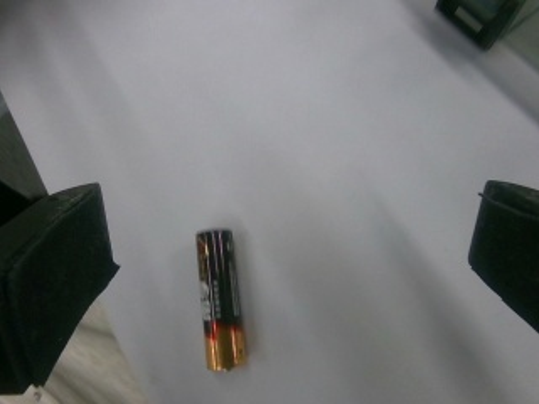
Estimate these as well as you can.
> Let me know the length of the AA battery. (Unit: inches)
Somewhere around 2.0 inches.
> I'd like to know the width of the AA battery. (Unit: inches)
About 0.5 inches, judging by the image.
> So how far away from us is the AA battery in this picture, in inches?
Depth: 5.2 inches.
